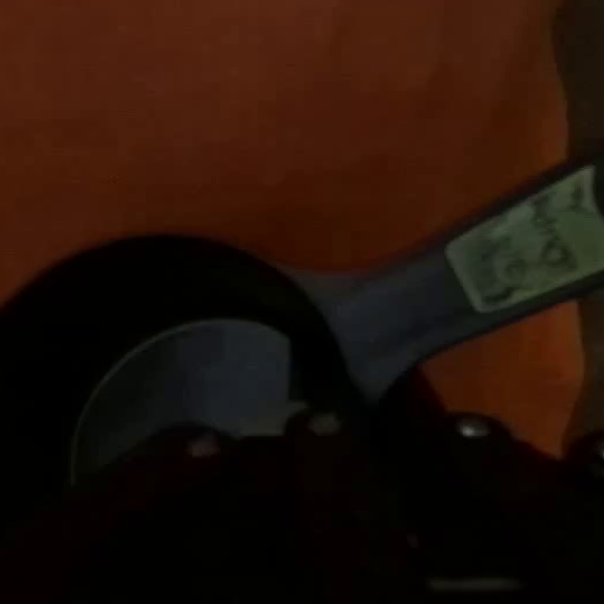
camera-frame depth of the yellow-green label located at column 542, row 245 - 14.4 centimeters
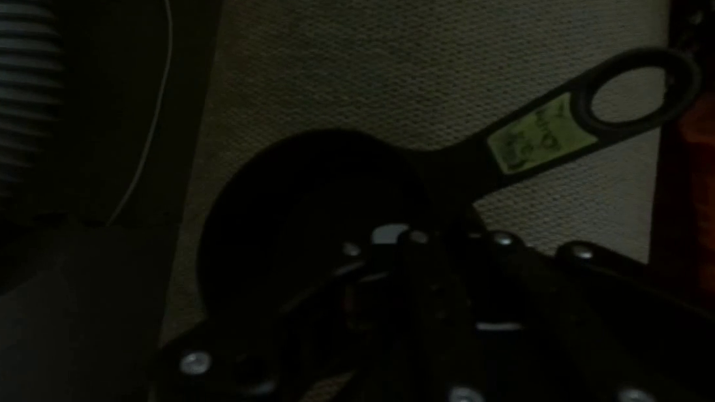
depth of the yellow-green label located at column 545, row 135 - 13.7 centimeters
